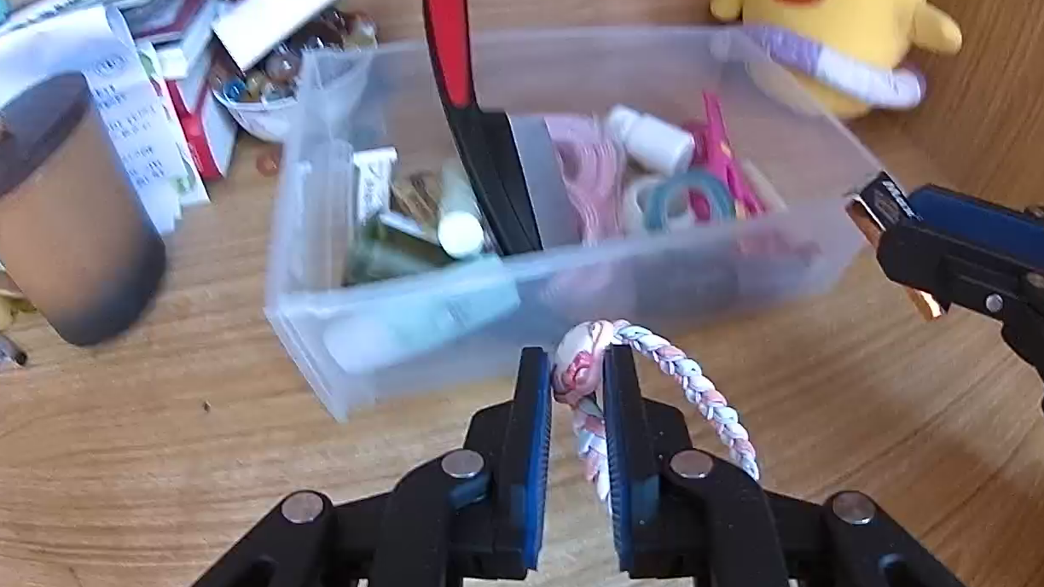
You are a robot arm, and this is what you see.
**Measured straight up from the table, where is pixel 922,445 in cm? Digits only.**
0.0

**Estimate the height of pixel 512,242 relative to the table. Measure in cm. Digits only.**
3.8

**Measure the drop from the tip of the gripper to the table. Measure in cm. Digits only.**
7.9

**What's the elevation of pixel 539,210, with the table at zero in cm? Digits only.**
3.9

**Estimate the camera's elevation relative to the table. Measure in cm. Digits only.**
19.7

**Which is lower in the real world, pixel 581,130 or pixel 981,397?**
pixel 981,397

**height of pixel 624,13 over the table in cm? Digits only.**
3.4

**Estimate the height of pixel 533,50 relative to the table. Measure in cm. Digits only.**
6.6

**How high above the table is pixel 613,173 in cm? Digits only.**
2.5

